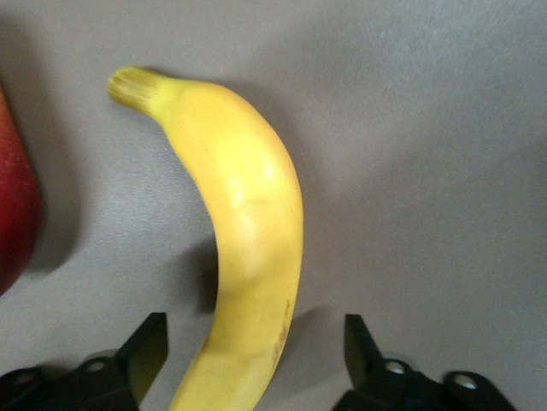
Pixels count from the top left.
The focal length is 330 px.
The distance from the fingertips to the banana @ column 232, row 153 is 9.3 centimetres.
